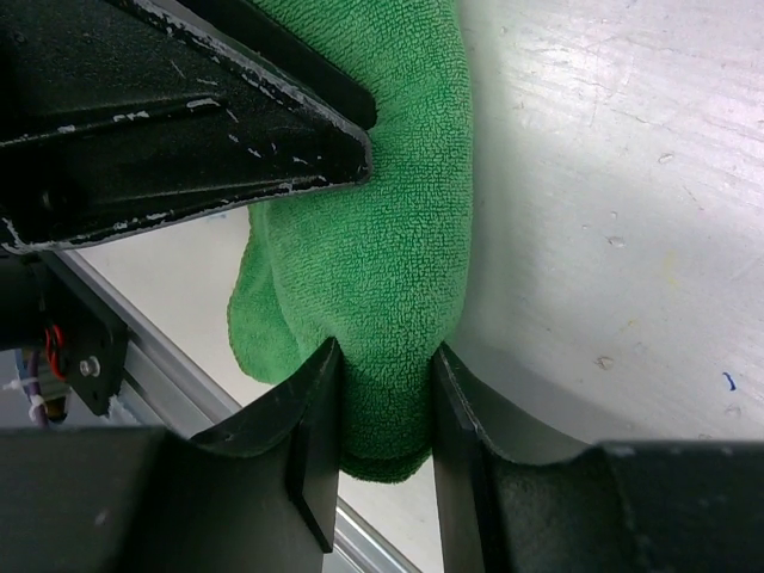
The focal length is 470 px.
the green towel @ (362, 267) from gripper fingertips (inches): 1.4
